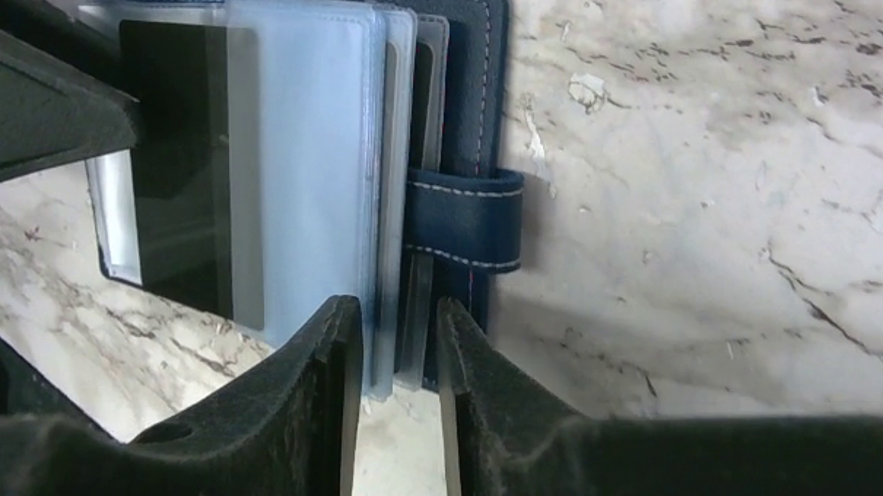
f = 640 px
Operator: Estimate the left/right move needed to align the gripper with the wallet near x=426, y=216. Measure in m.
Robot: Right by 0.007 m
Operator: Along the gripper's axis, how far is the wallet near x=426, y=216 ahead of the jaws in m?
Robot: 0.015 m
